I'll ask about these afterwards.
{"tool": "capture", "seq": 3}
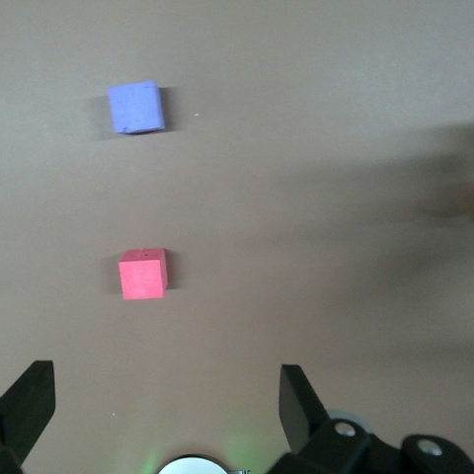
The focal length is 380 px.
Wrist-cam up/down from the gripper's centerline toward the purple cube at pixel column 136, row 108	Up.
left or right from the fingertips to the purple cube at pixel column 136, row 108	Left.
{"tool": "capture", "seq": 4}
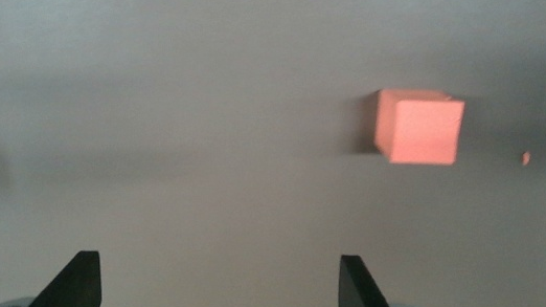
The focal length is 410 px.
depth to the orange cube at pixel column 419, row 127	36.9cm.
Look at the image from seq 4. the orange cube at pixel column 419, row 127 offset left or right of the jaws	Right 16.9cm.
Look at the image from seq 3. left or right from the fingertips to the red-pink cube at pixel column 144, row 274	Left.
